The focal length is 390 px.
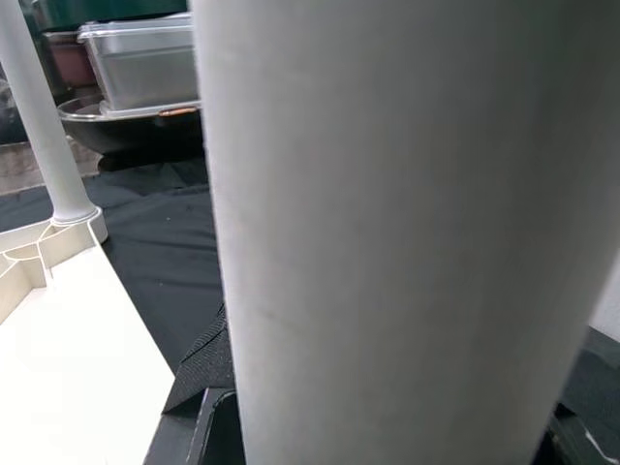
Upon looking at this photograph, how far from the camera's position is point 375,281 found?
46 mm

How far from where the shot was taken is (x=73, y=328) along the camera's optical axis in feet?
1.028

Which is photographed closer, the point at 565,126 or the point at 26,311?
the point at 565,126

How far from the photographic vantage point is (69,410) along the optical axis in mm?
250

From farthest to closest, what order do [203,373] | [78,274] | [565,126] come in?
[78,274] → [203,373] → [565,126]

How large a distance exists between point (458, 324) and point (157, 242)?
1.389 ft

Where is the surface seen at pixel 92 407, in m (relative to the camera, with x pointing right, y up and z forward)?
(-0.140, -0.115, 0.248)

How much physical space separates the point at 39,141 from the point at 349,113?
1.403 ft

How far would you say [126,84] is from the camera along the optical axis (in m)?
0.624

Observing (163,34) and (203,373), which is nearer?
(203,373)

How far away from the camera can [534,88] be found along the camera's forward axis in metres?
0.037

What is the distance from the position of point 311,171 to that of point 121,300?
33.2 cm

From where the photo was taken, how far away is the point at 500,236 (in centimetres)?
4.3

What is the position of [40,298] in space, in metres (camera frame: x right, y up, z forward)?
(-0.247, -0.066, 0.355)

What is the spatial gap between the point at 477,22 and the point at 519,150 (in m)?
0.013

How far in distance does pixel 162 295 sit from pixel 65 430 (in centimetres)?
12.5

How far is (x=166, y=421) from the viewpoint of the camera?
0.210 feet

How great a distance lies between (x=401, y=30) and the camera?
0.036 metres

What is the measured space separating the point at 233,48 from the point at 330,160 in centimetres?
1.6

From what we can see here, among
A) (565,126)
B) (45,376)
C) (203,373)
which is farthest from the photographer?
(45,376)

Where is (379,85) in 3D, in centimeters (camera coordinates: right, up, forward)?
(0.7, 1.4, 3.8)

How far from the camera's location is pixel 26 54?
13.42 inches

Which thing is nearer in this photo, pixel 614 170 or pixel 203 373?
pixel 614 170
